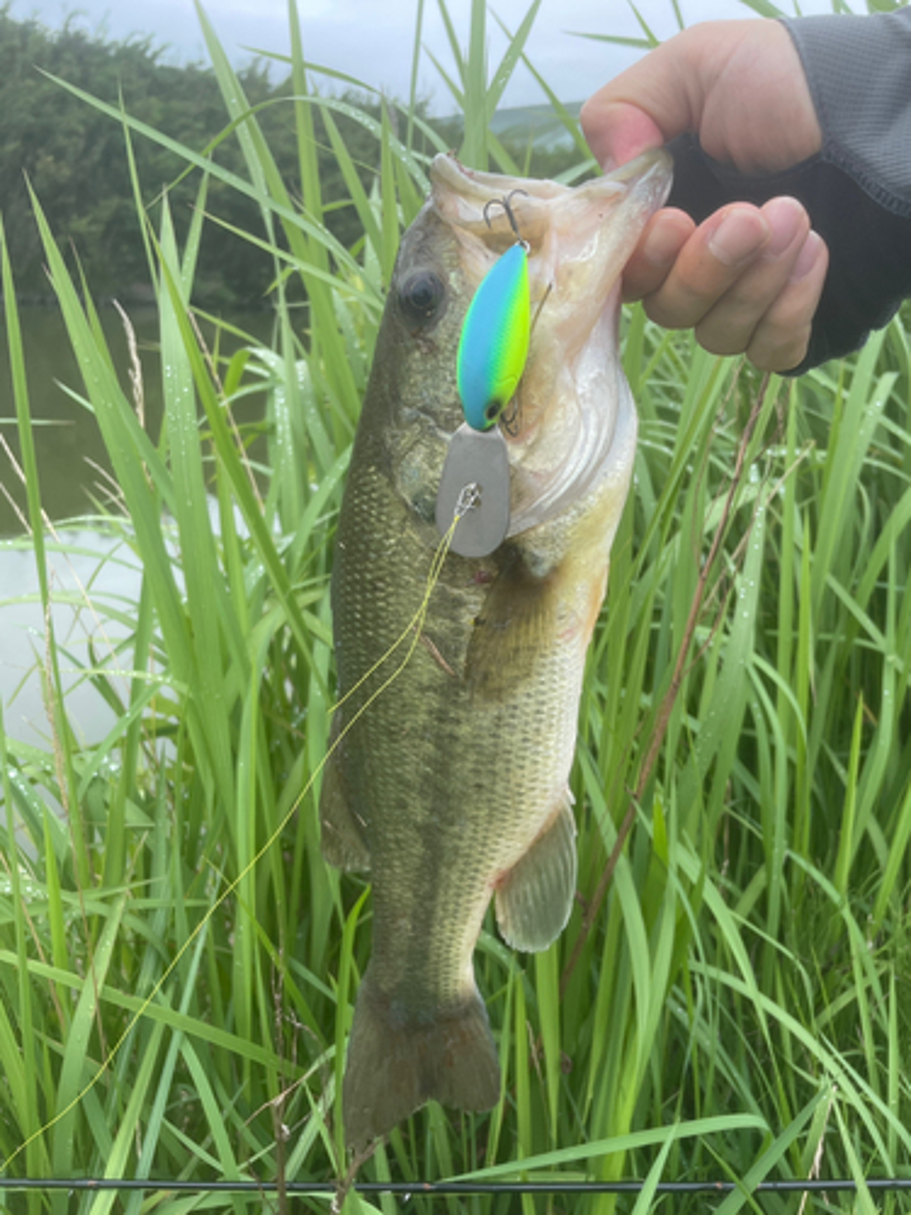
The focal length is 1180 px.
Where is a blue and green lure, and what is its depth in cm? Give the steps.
Position in the image: (487, 402)
Edges: (467, 552), (511, 198)
Size in the image = √((511 − 467)² + (552 − 198)²) = 357 px
Physical size ≈ 11.0 cm
Distance from the camera = focal length × physical size ÷ size in the image = 1180 × 11.0 ÷ 357 = 36.4 cm
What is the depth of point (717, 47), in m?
0.481
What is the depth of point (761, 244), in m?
0.424
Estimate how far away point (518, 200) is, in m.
0.399
